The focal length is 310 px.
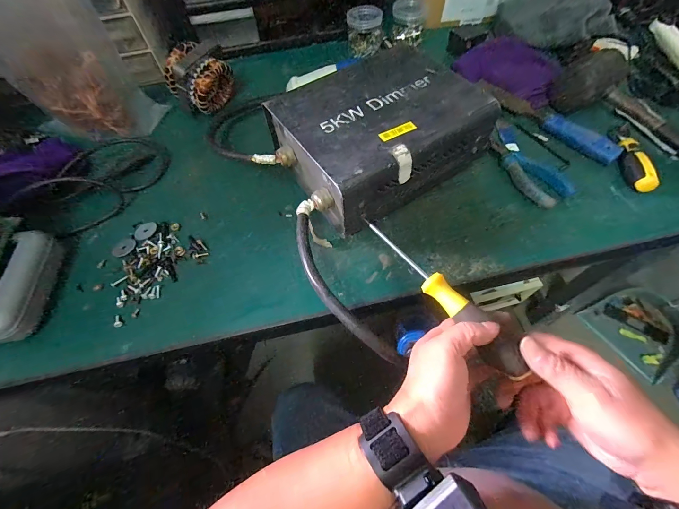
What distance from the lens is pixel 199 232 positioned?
0.406 meters

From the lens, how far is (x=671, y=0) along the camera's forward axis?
550 millimetres

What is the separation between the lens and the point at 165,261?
0.387m

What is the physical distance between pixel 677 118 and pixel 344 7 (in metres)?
0.601

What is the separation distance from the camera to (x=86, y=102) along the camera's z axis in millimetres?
476

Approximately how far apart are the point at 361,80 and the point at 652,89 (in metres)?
0.505

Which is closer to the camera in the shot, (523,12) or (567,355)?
(567,355)

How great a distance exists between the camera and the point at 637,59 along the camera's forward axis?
0.552 metres

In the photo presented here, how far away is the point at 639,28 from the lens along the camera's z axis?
0.567m

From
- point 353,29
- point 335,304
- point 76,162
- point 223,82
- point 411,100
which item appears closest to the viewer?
point 335,304

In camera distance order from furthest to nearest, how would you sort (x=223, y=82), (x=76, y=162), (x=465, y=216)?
(x=223, y=82) → (x=76, y=162) → (x=465, y=216)

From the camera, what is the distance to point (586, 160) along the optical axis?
43.3 cm

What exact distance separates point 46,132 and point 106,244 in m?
0.284

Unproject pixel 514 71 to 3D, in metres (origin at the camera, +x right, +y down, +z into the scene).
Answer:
(0.290, -0.303, 0.517)

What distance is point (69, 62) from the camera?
458 mm

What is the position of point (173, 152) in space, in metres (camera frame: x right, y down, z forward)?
(-0.253, -0.156, 0.478)

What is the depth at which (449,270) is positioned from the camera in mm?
366

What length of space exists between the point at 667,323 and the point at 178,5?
167.3 centimetres

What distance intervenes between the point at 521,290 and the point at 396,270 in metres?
0.872

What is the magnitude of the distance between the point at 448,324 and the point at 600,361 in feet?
0.370

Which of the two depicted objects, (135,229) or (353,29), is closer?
(135,229)

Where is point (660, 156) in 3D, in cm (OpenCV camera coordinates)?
(45.0, -13.7, 43.8)

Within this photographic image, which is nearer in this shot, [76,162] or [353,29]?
[76,162]
